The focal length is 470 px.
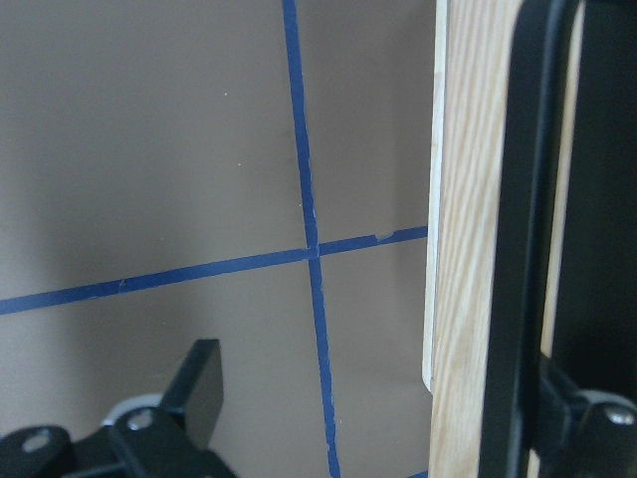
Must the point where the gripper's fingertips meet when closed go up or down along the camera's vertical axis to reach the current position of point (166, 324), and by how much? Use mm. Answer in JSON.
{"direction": "down", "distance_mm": 24}

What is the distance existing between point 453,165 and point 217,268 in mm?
219

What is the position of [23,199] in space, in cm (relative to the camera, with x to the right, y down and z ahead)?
(-19.2, -2.4, 29.4)

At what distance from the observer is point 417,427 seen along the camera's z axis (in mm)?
429

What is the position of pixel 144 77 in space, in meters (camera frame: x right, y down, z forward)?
(-0.119, -0.104, 0.303)

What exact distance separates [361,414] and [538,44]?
1.191ft

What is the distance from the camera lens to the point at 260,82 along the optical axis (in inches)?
12.86

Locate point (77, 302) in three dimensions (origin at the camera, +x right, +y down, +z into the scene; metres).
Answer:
(-0.170, 0.044, 0.316)

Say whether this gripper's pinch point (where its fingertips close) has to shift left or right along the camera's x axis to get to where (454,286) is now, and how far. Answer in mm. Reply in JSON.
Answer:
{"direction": "right", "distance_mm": 36}

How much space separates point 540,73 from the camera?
104 mm

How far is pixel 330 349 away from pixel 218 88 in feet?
0.721

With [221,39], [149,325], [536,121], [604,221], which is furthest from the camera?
[149,325]

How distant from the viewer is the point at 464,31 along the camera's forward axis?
157 millimetres

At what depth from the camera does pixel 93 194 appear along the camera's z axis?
30.7 centimetres

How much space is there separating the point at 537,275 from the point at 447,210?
0.066 m

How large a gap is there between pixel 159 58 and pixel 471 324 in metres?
0.259

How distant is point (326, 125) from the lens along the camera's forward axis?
348 millimetres

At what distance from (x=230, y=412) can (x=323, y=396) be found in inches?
3.06

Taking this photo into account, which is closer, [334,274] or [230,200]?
[230,200]

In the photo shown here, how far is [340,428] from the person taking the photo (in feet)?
1.325

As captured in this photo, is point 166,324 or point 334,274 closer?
point 166,324

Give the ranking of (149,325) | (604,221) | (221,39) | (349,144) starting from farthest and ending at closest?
(349,144) > (149,325) > (221,39) > (604,221)

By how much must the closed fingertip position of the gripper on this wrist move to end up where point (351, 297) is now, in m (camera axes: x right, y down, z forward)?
(0.009, 0.010, 0.223)

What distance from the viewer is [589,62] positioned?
12.7 cm

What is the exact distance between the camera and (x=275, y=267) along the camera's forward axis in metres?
0.356

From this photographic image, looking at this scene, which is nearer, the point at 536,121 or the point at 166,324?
the point at 536,121

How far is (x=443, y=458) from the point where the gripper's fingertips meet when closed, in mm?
72
